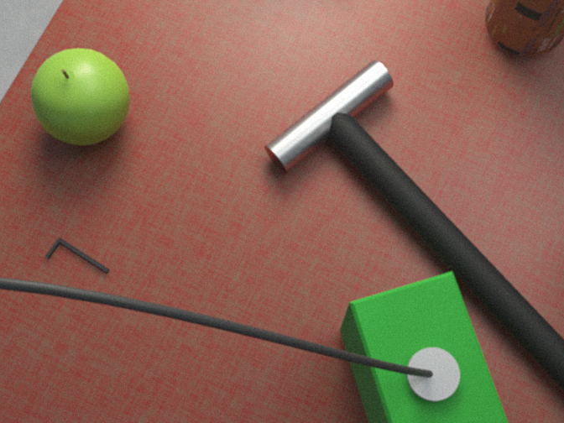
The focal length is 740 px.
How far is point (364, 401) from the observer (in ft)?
1.673

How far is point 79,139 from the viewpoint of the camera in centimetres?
55.4

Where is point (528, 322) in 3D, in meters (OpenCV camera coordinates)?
(0.171, 0.077, 0.517)

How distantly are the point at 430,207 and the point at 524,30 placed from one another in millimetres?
155

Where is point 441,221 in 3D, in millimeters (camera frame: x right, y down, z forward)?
(116, 8, 540)

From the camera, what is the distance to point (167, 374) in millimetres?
540

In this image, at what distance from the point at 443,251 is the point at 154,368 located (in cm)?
22.7

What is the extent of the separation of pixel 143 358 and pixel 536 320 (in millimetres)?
282

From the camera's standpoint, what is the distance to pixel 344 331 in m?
0.507

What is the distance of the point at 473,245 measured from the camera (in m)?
0.540

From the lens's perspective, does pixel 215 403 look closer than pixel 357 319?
No

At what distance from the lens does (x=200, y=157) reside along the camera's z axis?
1.924ft

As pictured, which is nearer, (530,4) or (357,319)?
(357,319)

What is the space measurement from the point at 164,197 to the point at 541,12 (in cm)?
31.1

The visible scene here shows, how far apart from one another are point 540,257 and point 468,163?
0.089 m

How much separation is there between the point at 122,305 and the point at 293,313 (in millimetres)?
295

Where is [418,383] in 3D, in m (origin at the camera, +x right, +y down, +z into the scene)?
(0.074, 0.093, 0.403)

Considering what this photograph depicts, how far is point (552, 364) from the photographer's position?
51.2 cm

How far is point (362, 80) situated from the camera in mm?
572

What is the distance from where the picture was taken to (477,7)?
616 mm
